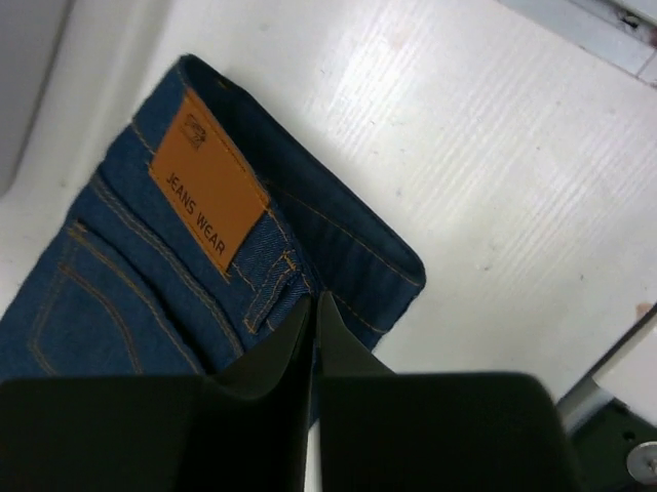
Q: Check whether the spot at pixel (26, 299) lies at a greater depth than the spot at pixel (277, 189). Answer yes or no.
A: yes
Q: depth of the spot at pixel (448, 325)
In mm, please.
A: 243
Q: Tell me how far into the scene the spot at pixel (415, 299) sits, measured from the camera. In mm, please.
A: 244
Q: Tell me the distance from the camera to the spot at pixel (131, 262). In mm, please.
A: 268
Q: Quick one: depth of the spot at pixel (199, 49), in mm?
A: 238
